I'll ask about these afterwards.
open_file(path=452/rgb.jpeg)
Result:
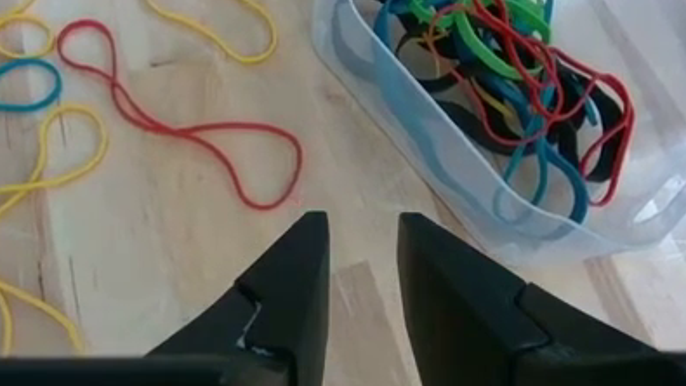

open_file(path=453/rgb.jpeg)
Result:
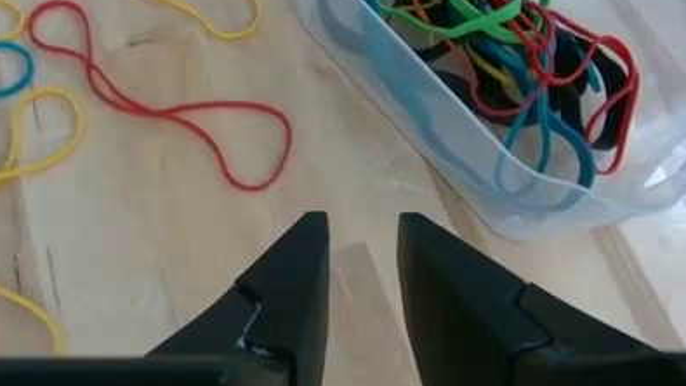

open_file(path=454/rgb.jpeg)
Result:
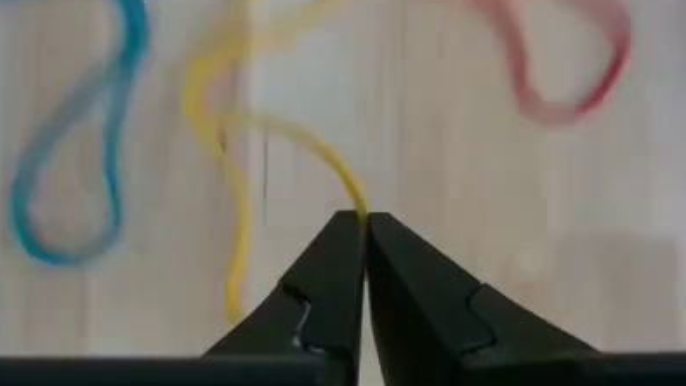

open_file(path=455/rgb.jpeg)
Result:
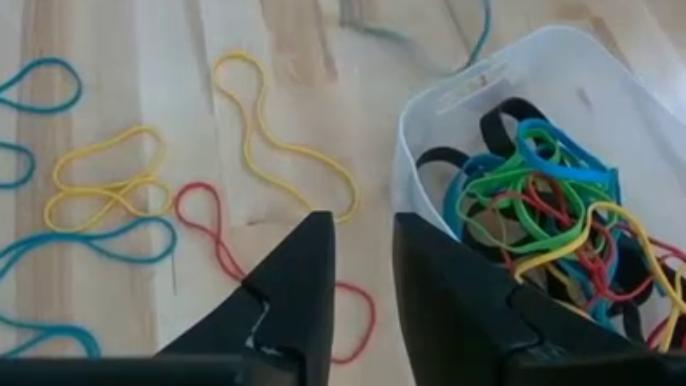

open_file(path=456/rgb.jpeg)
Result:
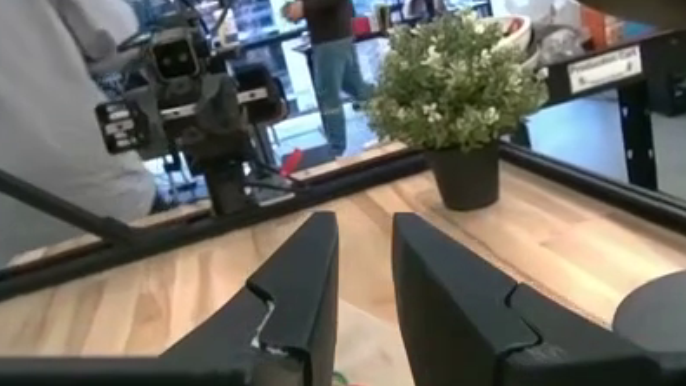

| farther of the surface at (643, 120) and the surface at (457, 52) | The surface at (643, 120) |
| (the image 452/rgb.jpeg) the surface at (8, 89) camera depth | 0.26 m |
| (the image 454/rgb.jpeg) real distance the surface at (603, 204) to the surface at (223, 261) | 0.12 m |
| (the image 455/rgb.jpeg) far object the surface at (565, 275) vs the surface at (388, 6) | The surface at (388, 6) |
